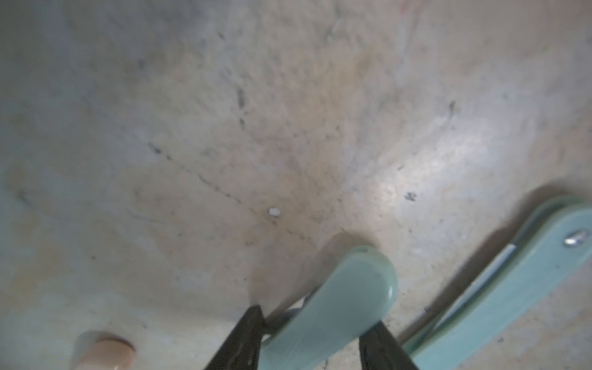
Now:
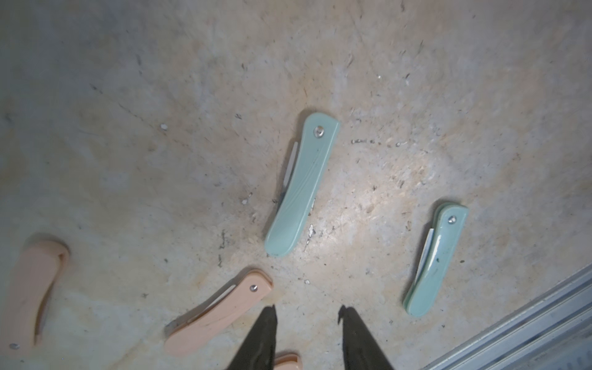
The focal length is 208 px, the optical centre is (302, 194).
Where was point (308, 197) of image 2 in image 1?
[496, 320]
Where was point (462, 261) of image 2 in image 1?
out of view
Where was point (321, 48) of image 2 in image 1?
out of view
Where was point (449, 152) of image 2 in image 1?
out of view
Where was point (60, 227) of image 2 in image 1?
[120, 326]
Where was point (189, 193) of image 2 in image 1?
[300, 298]
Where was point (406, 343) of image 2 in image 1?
out of view
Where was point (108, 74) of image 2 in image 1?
[181, 127]
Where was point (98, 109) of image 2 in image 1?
[165, 185]
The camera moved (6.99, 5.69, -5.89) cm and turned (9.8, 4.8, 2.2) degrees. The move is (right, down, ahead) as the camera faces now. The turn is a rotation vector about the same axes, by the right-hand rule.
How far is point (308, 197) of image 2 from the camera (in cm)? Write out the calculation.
Match in image 1: (496, 320)
Lens distortion: small, but non-square pixels can throw off triangulation
Depth ≈ 14.0 cm
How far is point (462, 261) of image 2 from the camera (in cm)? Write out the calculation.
Match in image 1: out of view, so can't triangulate
Depth ≈ 17.8 cm
